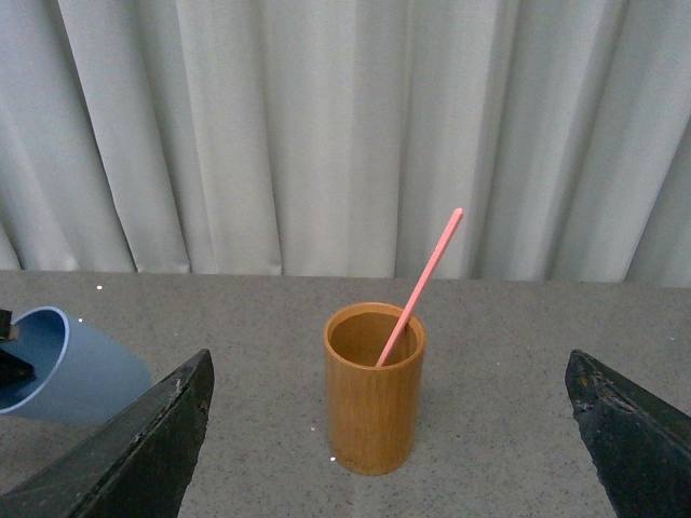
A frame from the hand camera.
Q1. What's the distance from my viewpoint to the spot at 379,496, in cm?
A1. 35.8 centimetres.

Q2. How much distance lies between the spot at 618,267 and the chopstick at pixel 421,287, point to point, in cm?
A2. 44.3 centimetres.

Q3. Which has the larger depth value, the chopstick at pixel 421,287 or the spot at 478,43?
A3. The spot at 478,43.

